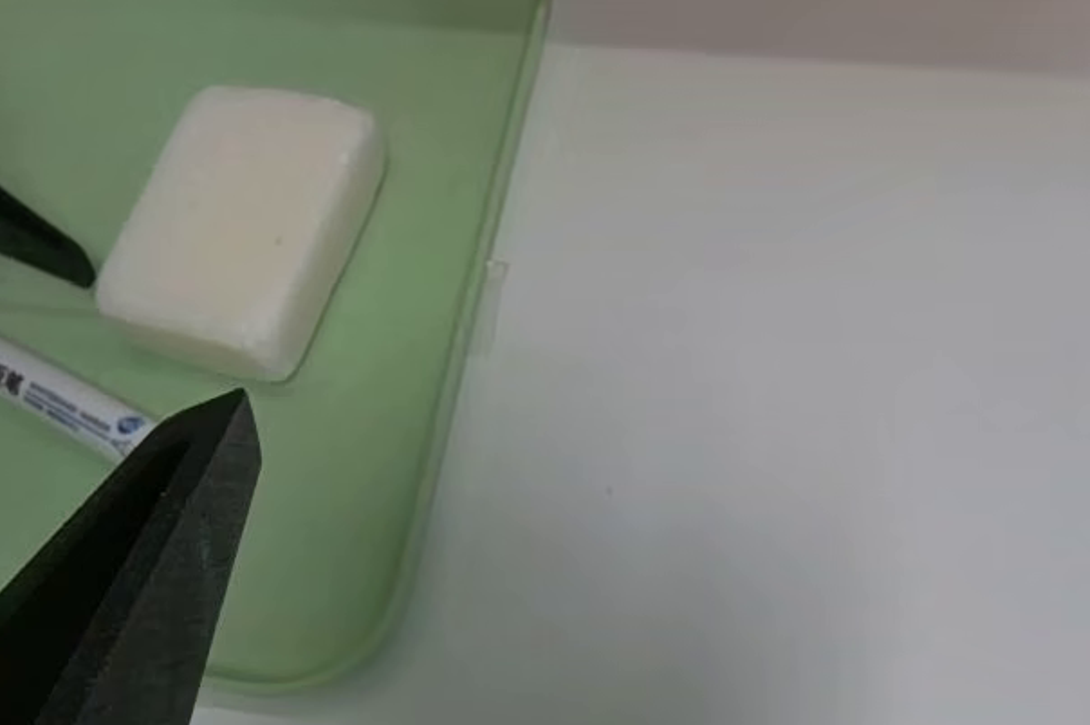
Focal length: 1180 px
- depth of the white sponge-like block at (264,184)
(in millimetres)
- 336 millimetres.
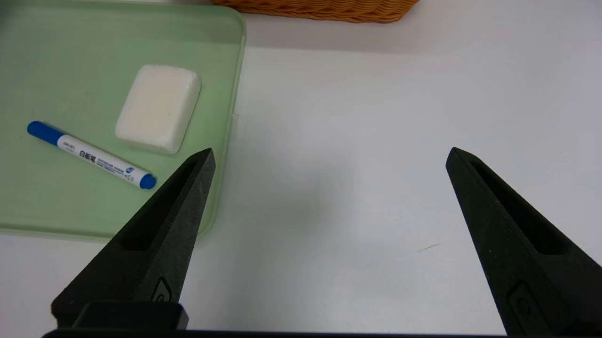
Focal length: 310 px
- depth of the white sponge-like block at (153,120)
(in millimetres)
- 289 millimetres.
